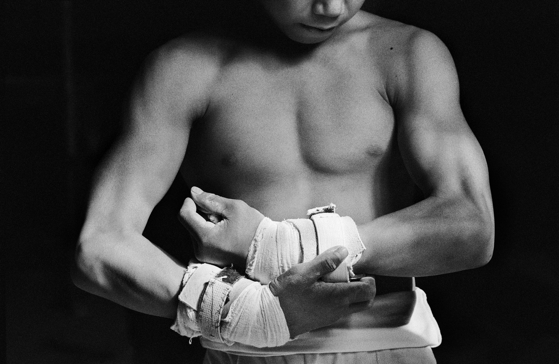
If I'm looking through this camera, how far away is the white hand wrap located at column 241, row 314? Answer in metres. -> 1.342 m
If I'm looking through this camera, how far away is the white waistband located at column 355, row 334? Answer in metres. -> 1.448 m
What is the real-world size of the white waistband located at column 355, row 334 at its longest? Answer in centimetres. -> 30.6 cm
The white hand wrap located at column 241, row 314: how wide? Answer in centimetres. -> 8.5 cm
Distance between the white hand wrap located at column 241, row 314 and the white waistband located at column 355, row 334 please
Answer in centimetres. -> 18.4 cm
